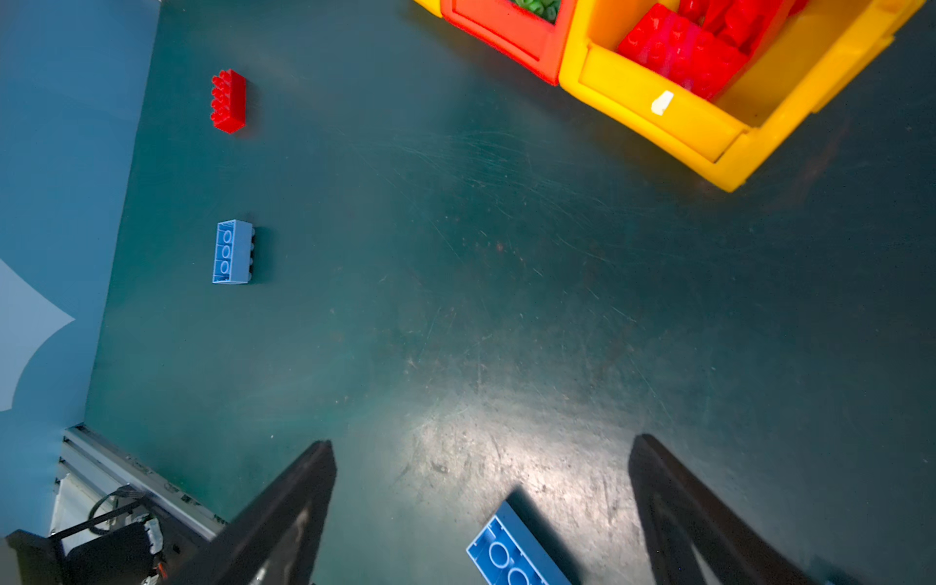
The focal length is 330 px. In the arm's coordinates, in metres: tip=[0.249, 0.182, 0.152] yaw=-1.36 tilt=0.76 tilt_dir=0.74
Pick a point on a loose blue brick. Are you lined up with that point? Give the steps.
Loose blue brick: at (510, 552)
Where the gripper would land if it went straight down: (554, 388)
Offset right in the picture ≈ -0.028 m
Offset up in the picture ≈ -0.089 m
Picture right, in the arm's axes = (cos(yaw), sin(yaw)) = (cos(-1.36), sin(-1.36)) = (0.209, -0.978)
Picture up, in the arm's axes = (-sin(yaw), cos(yaw)) = (0.978, 0.209)
Move = offset right · picture right + offset up · picture up = -0.028 · (0.209, -0.978) + (-0.089) · (0.978, 0.209) = (-0.093, 0.009) m
Goal = tip + move = (0.249, 0.182) + (-0.093, 0.009) = (0.156, 0.191) m
Distance to move = √((-0.093)² + 0.009²) = 0.093 m
Lined up (within 0.02 m)? 0.093 ≥ 0.02, so no
